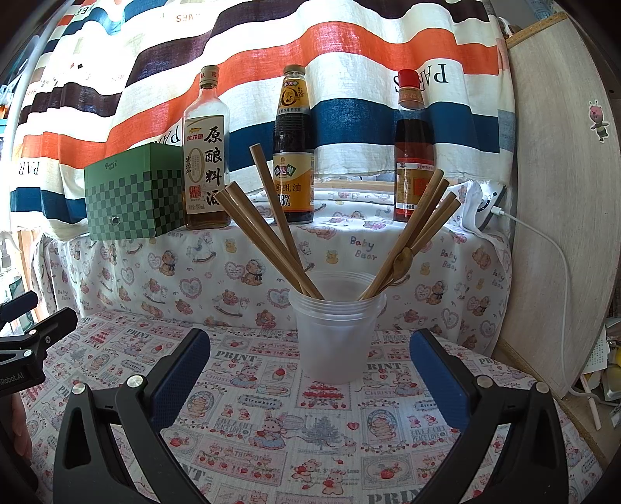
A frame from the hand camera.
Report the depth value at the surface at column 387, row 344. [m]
0.299 metres
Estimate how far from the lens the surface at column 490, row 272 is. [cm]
29.8 centimetres
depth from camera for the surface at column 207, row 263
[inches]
12.2 inches
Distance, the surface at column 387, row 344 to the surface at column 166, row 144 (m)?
0.426 metres
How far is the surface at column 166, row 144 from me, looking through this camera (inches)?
10.7 inches
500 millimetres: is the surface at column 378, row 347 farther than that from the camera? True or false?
false
